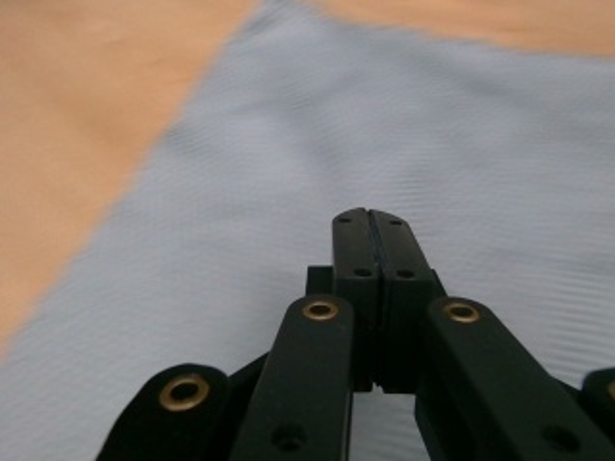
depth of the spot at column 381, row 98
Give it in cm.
The camera is 21.2cm from the spot at column 381, row 98.
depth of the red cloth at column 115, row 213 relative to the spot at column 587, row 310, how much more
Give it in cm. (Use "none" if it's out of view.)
none
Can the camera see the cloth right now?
yes
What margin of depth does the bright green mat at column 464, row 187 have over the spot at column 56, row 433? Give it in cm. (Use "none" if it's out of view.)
none
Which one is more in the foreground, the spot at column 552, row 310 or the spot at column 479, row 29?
It looks like the spot at column 552, row 310 is nearer.
